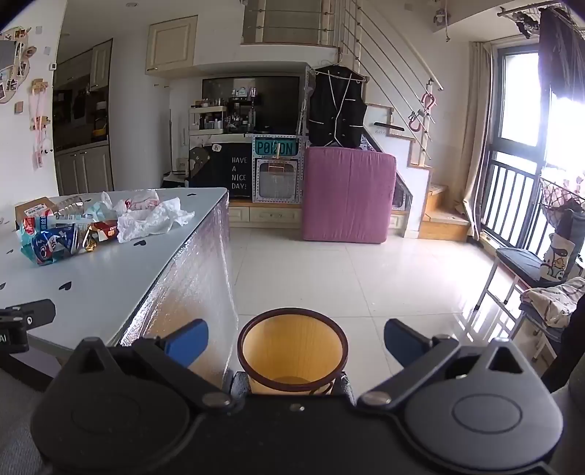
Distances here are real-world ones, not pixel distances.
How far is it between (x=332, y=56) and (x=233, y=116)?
1019 mm

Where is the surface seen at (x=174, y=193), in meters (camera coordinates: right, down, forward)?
(-0.393, -0.189, 0.785)

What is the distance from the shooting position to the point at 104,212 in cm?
54.0

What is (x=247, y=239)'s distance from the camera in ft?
7.497

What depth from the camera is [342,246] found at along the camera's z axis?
2251 millimetres

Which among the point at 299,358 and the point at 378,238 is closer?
the point at 299,358

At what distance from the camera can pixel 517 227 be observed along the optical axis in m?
1.967

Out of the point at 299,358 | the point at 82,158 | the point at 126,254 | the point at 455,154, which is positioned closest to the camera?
the point at 126,254

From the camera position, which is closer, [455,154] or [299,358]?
[299,358]

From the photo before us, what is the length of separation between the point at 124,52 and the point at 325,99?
6.453 ft

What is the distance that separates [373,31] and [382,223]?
171.3cm

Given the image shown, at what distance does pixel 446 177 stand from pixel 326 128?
1.593 m

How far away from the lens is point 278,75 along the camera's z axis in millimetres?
2228

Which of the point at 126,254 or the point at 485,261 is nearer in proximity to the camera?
the point at 126,254

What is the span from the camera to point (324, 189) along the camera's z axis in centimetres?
208.8

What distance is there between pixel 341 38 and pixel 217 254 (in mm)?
2109

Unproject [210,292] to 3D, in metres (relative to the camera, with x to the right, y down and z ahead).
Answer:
(-0.211, 0.094, 0.623)

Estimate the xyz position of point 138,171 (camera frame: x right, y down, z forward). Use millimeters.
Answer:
(-1513, -775, 2177)

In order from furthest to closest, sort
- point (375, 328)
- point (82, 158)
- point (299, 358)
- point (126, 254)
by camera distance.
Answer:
point (82, 158), point (375, 328), point (299, 358), point (126, 254)

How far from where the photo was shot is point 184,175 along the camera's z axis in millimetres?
2528

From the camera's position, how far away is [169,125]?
7.896 ft

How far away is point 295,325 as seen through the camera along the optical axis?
706 millimetres

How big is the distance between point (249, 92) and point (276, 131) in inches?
17.00
